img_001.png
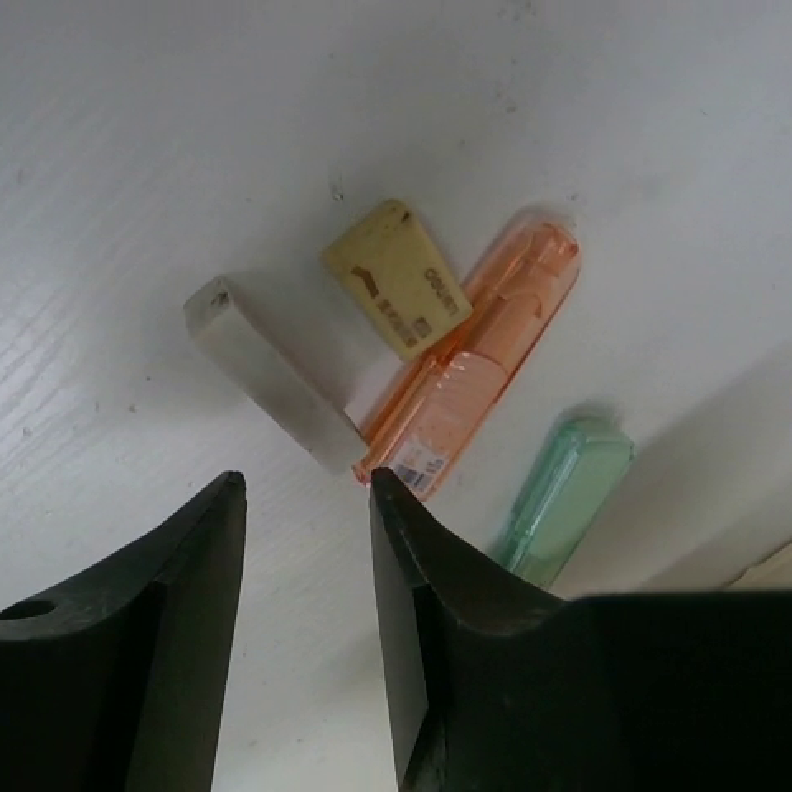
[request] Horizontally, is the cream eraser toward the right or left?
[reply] left
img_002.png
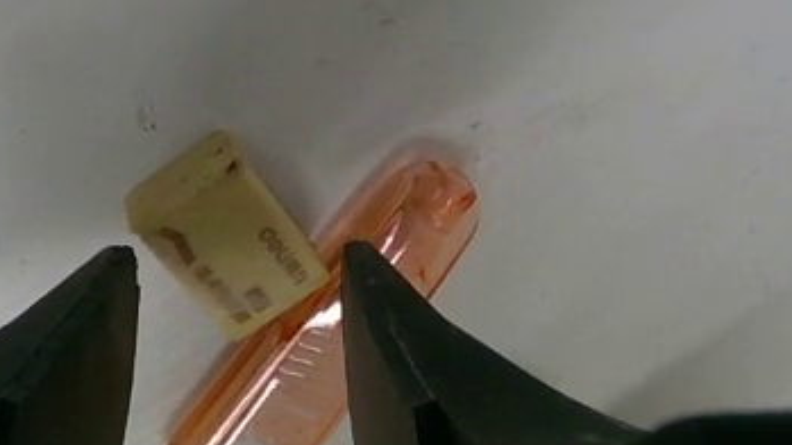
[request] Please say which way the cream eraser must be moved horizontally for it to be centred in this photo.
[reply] right
